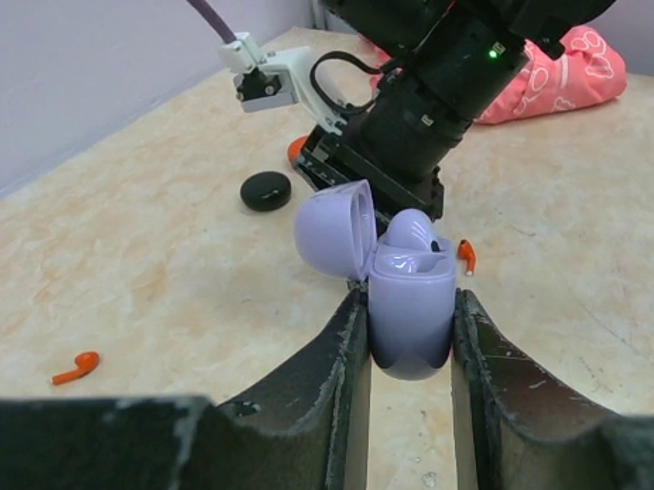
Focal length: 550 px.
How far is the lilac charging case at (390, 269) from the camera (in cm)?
12.7
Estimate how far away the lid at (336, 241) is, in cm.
12.7
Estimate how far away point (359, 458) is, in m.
0.104
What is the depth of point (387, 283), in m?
0.120
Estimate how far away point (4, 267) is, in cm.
49.1
